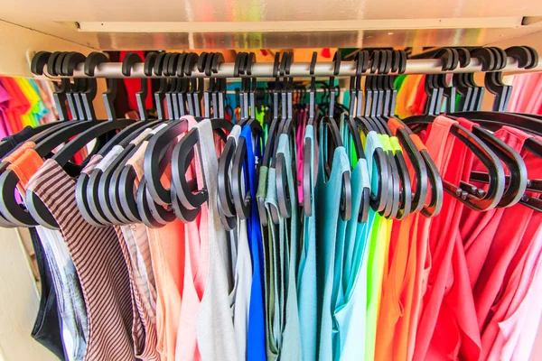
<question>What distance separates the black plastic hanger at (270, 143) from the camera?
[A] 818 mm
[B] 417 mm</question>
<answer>B</answer>
